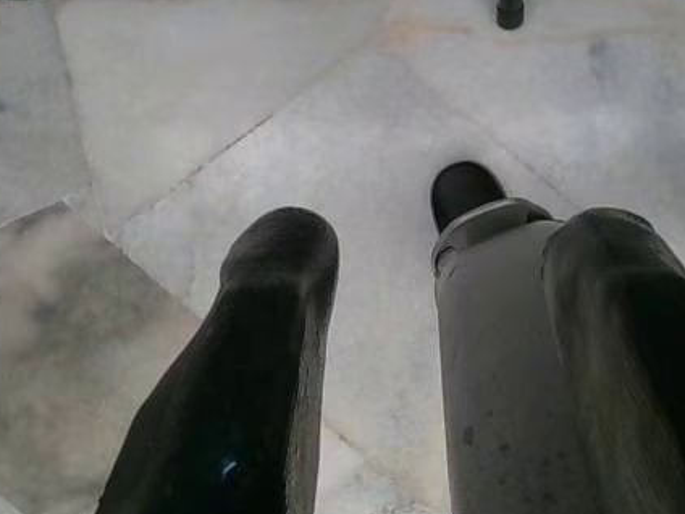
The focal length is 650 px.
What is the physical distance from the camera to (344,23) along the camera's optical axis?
1.884 ft

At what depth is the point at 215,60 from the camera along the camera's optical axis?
0.602 meters

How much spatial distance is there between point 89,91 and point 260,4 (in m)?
0.186

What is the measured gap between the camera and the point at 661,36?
53.1cm

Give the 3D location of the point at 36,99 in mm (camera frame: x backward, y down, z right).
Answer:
(-640, -152, -295)

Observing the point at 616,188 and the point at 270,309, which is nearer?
the point at 270,309

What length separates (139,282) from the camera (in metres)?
0.653

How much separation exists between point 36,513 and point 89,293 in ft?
0.827

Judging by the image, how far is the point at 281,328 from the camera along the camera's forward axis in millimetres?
72

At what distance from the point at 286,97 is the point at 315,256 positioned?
527mm

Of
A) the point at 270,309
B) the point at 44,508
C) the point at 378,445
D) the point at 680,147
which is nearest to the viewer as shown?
the point at 270,309

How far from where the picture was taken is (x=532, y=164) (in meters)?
0.568

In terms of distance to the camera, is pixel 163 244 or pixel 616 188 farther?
pixel 163 244

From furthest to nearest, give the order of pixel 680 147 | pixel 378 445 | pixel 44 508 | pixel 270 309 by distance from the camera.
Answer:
pixel 44 508 > pixel 378 445 > pixel 680 147 > pixel 270 309

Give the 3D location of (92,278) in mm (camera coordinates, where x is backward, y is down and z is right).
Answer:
(-662, 21, -245)

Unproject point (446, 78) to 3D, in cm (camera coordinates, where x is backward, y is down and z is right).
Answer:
(-56.8, -15.8, 9.3)

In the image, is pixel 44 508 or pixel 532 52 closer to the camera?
pixel 532 52

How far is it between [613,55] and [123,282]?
50.4 centimetres

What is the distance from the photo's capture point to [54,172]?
650mm

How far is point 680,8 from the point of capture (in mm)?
524

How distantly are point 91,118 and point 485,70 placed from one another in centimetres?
37.5

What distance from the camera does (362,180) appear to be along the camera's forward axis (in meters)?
0.597

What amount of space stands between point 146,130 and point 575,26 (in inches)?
15.94
